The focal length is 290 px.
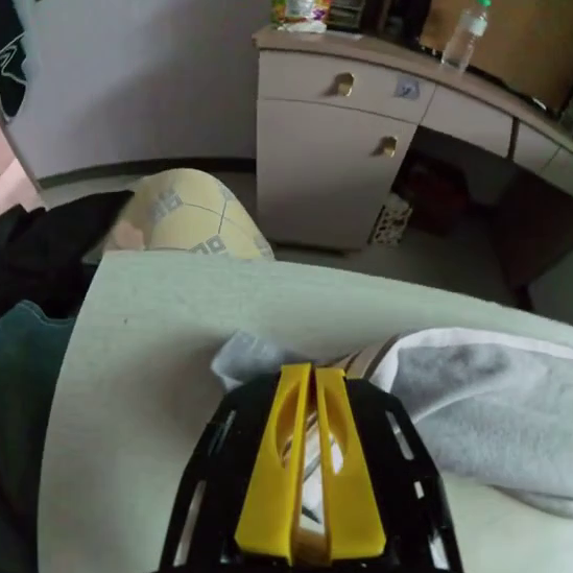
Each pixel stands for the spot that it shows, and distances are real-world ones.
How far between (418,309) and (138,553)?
242mm

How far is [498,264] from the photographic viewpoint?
1.23m

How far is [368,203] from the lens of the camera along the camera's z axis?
2.967 feet

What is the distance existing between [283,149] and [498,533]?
872 mm

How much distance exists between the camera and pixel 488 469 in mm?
121

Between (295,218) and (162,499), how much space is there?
95.2 centimetres

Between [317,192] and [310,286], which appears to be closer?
[310,286]

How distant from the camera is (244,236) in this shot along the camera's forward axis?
53.0cm

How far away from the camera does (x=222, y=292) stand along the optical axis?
0.20 meters

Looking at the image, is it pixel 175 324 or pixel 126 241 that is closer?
pixel 175 324

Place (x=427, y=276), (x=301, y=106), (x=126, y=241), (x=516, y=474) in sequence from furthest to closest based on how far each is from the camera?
(x=427, y=276)
(x=301, y=106)
(x=126, y=241)
(x=516, y=474)

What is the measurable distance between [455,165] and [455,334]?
1.37m

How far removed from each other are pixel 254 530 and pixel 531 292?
4.879 ft

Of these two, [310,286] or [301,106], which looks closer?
[310,286]

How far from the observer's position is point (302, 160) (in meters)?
0.81

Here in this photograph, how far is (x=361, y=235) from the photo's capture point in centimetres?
103.7

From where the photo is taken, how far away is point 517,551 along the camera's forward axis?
10.2cm

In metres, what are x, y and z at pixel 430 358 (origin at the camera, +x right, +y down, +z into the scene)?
(0.090, 0.042, 0.164)

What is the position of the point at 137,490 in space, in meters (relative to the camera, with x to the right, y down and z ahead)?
(-0.089, 0.105, 0.125)

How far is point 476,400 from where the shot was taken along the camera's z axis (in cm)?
14.4

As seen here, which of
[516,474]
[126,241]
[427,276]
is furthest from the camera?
[427,276]

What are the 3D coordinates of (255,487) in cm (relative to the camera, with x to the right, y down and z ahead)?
(-0.9, 5.0, 6.2)

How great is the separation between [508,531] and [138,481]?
25.1 cm
